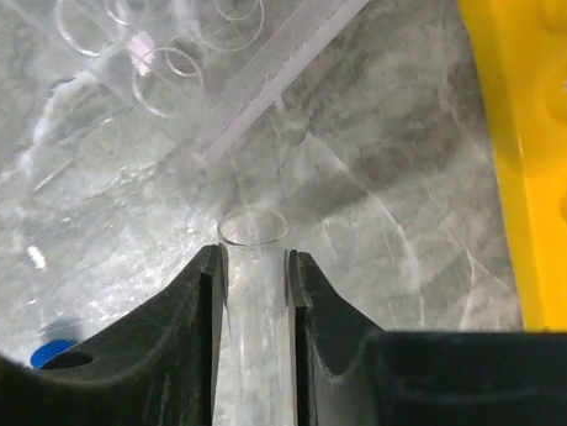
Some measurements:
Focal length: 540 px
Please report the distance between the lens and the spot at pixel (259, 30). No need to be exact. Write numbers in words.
one hundred thirty-six millimetres

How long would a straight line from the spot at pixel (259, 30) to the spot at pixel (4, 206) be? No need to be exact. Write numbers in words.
ninety-three millimetres

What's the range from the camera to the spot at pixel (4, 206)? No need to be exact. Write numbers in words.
one hundred sixty millimetres

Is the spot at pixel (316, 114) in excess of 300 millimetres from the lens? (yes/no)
no

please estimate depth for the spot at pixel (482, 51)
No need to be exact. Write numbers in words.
one hundred thirty-four millimetres

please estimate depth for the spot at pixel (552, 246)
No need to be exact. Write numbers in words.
one hundred fifty-four millimetres

